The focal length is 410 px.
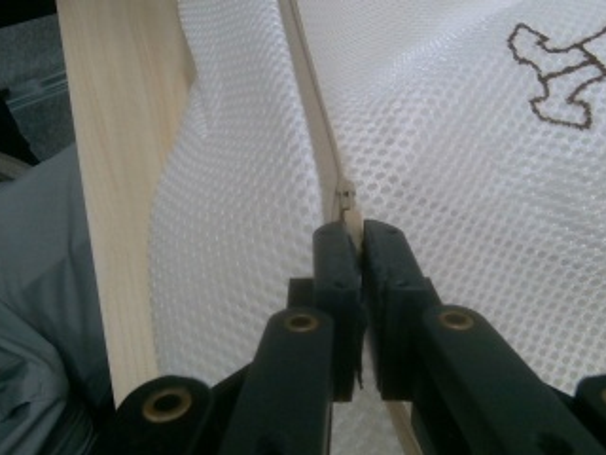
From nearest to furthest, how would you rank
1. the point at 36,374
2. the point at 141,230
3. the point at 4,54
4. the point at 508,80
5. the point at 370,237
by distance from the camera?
the point at 370,237
the point at 508,80
the point at 141,230
the point at 36,374
the point at 4,54

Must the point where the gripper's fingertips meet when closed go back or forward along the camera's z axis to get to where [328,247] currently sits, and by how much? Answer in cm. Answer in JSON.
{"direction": "back", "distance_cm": 2.1}

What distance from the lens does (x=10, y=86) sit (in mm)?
1269

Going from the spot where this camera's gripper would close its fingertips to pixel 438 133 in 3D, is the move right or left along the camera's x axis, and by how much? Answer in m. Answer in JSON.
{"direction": "right", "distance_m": 0.043}

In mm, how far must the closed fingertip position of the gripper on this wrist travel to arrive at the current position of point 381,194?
48

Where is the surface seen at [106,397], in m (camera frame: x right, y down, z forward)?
(-0.140, 0.122, 0.299)

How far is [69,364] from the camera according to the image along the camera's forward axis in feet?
0.931

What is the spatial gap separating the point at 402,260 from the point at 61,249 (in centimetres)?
26.5

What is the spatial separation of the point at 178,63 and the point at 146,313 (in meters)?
0.151

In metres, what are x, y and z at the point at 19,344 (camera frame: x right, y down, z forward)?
(-0.174, 0.072, 0.258)

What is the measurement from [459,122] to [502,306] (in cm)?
7.6

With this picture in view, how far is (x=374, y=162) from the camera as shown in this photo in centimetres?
16.0

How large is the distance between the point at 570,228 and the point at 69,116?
1.314 metres

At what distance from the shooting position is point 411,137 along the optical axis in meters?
0.165

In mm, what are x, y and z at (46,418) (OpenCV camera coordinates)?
(-147, 110, 241)

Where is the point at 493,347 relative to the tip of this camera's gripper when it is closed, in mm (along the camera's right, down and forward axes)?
(16, 12, -50)

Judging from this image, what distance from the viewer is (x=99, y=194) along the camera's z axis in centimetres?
21.3

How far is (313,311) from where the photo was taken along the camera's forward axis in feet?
0.239

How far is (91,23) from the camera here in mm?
275

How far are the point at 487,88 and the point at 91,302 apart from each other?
269 millimetres

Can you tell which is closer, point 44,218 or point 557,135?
point 557,135

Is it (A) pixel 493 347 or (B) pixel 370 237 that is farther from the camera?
(B) pixel 370 237

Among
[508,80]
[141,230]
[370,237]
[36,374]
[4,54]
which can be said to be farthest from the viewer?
[4,54]

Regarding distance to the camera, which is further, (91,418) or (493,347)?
(91,418)

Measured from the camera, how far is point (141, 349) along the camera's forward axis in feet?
0.574

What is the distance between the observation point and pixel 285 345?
0.211ft

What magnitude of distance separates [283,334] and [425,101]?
138mm
